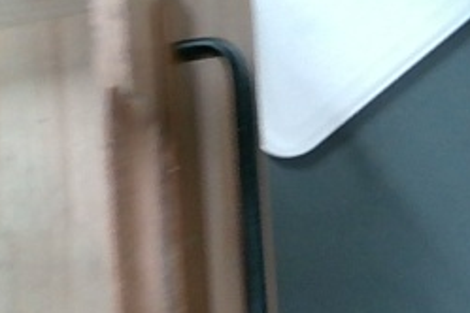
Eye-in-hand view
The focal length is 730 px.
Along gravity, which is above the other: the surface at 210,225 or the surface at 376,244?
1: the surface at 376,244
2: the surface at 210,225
2
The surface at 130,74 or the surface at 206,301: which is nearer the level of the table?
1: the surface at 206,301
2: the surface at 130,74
1
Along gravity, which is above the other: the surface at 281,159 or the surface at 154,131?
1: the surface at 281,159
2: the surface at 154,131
2
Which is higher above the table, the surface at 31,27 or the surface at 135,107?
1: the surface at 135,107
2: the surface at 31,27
1
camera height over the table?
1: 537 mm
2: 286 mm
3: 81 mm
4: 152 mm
1
